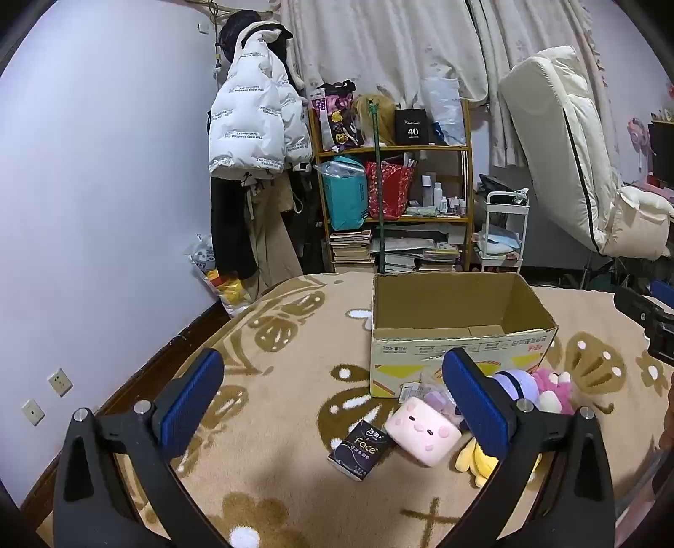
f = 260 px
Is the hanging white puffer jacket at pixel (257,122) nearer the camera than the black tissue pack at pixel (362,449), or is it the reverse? The black tissue pack is nearer the lens.
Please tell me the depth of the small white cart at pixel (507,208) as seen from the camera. Depth: 821 mm.
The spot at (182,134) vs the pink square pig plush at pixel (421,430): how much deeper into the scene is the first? It's 776 mm farther away.
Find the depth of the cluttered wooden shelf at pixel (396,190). Estimated at 1071 mm.
